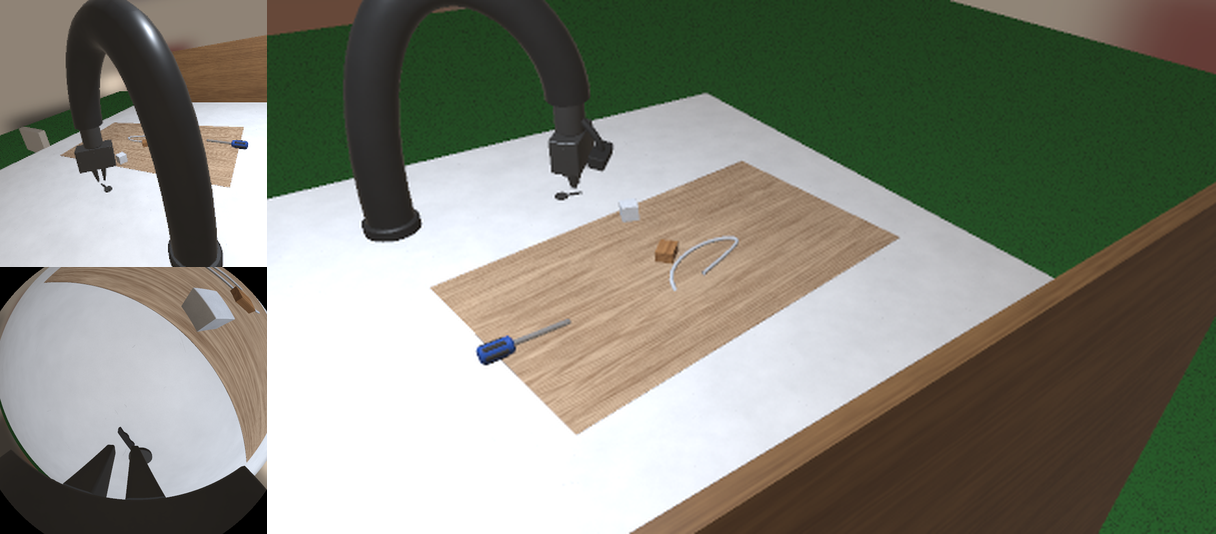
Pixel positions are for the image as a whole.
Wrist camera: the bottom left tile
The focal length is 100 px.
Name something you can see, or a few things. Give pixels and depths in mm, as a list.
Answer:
- block (200, 315): 43 mm
- key (130, 442): 85 mm

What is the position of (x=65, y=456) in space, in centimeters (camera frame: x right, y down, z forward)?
(-9.8, 8.1, 10.5)

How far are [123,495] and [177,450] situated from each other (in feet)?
0.45

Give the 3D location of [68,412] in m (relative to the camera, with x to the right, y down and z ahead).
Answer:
(-0.066, 0.012, 0.086)

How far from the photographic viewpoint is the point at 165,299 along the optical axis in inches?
2.13

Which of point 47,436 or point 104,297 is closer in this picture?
point 104,297

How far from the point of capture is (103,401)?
81mm

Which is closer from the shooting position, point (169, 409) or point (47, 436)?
point (169, 409)

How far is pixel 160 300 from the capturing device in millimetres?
55

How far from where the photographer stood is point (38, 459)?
0.13 m

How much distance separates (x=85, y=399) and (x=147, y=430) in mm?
61

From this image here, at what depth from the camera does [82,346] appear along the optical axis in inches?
2.77

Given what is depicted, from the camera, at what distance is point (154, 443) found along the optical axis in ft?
0.29

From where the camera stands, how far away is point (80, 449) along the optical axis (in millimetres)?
97

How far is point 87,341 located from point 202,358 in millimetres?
101

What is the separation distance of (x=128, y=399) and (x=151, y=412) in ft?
0.07

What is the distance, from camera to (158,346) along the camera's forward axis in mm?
68
